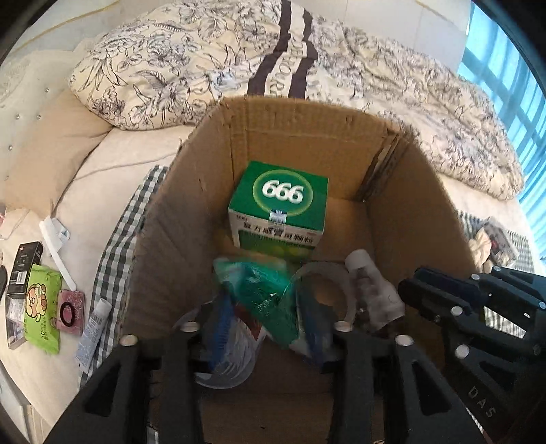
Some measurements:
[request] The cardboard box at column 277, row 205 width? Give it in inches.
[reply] I'd put it at 3.5 in.
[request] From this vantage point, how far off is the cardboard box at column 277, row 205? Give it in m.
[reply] About 0.195 m from the camera.
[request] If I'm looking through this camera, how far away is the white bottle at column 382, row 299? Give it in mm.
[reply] Looks like 179 mm.
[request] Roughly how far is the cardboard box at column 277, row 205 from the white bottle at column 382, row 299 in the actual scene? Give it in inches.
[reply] They're about 5.5 in apart.
